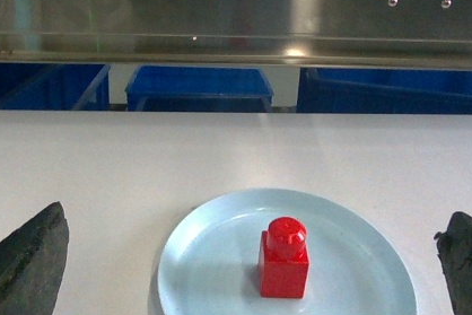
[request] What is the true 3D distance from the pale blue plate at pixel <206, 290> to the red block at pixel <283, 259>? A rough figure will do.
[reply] Estimated: 6 centimetres.
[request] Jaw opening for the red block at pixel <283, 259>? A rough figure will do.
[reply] It measures about 3 centimetres.
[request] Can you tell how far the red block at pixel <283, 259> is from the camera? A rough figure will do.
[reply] Close to 31 centimetres.
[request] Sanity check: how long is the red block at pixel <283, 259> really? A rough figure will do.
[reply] I'd say 6 centimetres.
